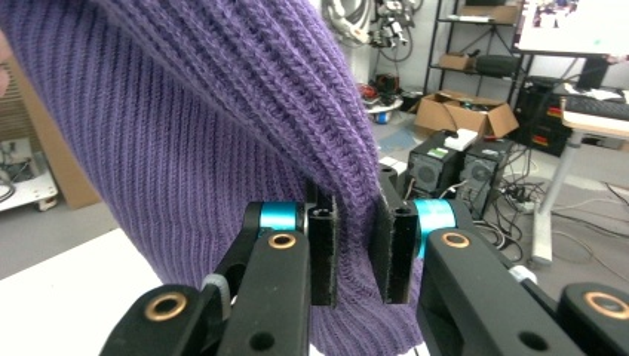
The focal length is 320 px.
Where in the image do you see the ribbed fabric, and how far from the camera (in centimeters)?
[356,223], 9.7 centimeters

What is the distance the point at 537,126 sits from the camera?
2.326 m

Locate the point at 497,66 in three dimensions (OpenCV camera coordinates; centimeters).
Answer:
(140.5, -85.4, 246.4)

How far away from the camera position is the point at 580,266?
1357mm

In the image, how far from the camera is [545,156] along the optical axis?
2293mm

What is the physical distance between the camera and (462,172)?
156.3cm

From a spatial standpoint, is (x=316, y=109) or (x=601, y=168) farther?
(x=601, y=168)

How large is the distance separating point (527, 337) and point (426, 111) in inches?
101.77

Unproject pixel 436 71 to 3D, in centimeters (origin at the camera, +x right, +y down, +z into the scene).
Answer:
(113.4, -97.8, 299.3)

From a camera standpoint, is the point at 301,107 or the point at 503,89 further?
the point at 503,89

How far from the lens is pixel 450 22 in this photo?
282.4 cm

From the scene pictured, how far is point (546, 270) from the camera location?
133.3 cm

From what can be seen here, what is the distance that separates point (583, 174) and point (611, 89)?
0.362m

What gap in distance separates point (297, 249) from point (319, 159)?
2.9 cm

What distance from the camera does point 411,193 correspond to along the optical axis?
155.8cm

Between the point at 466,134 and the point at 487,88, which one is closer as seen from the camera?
the point at 466,134

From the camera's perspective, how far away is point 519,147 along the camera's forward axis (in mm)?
2397
